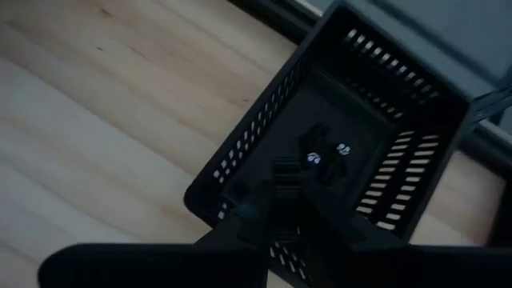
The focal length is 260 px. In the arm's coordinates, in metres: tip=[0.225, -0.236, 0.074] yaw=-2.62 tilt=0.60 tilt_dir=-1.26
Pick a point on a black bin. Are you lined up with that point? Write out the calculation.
Black bin: pixel (350, 84)
Where the gripper would land if lowered vertically: (283, 188)
Error right in the picture ≈ 0.073 m
Error up in the picture ≈ 0.087 m
Picture right, in the arm's axes = (cos(yaw), sin(yaw)) = (cos(-2.62), sin(-2.62)) = (-0.867, -0.498)
Picture up, in the arm's axes = (-sin(yaw), cos(yaw)) = (0.498, -0.867)
Move = error right * picture right + error up * picture up = 0.073 * (-0.867, -0.498) + 0.087 * (0.498, -0.867) = (-0.020, -0.112) m
Target = tip + move = (0.225, -0.236) + (-0.020, -0.112) = (0.205, -0.348) m
Distance to move = sqrt((-0.020)^2 + (-0.112)^2) = 0.114 m
Lined up (within 0.02 m)? 0.114 >= 0.02, so no
